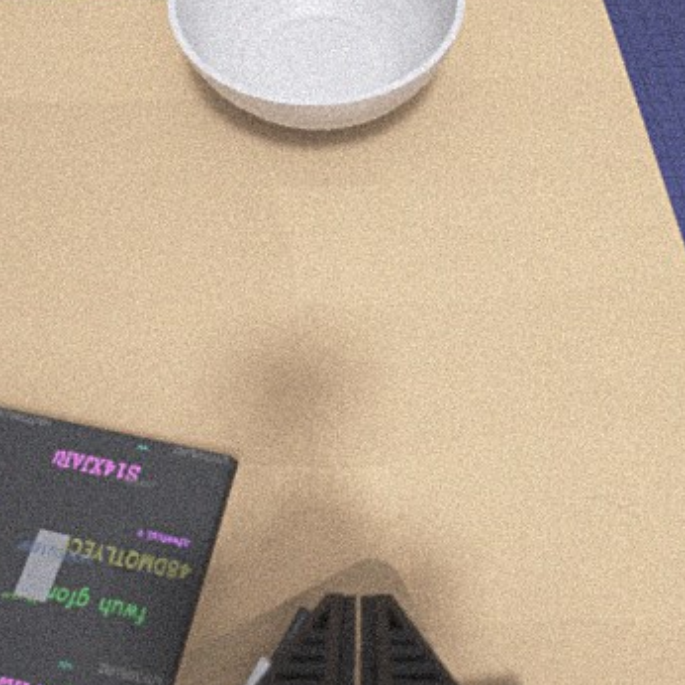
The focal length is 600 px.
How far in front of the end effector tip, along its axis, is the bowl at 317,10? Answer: 24.4 cm
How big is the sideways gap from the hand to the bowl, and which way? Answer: left: 2.2 cm
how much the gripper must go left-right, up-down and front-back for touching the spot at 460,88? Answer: right: 4.7 cm, up: 11.2 cm and forward: 22.1 cm
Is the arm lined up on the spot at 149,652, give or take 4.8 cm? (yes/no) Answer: no
